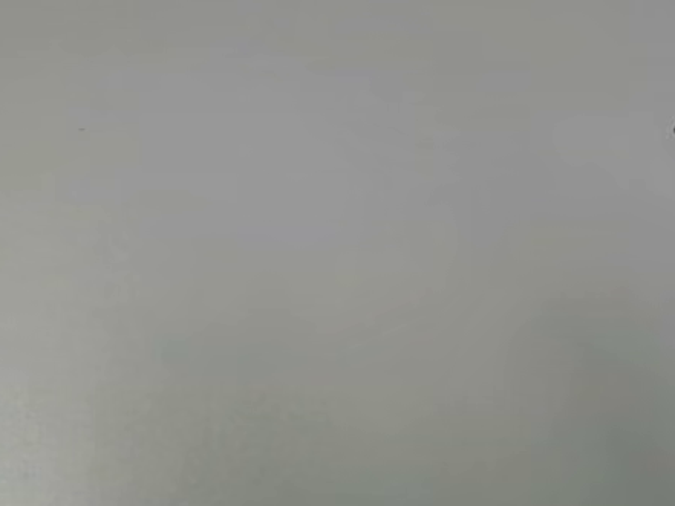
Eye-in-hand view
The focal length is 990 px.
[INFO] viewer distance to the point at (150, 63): 33.6 centimeters.
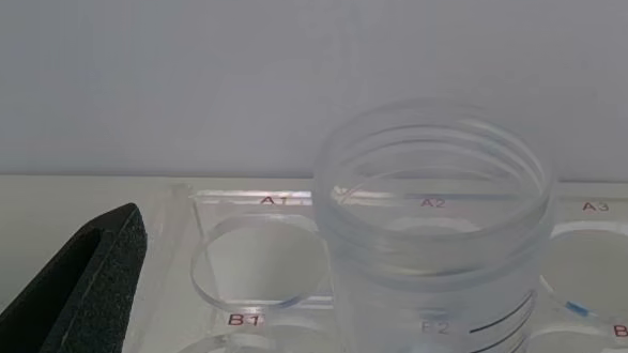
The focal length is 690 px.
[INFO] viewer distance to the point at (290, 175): 28.1 centimeters.
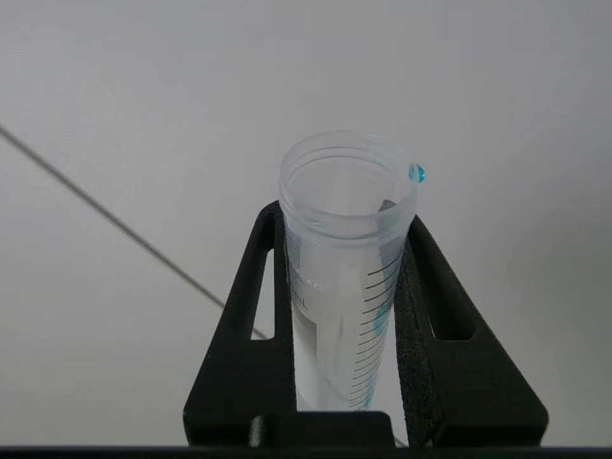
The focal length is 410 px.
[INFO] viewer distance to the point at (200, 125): 30.0 centimeters.
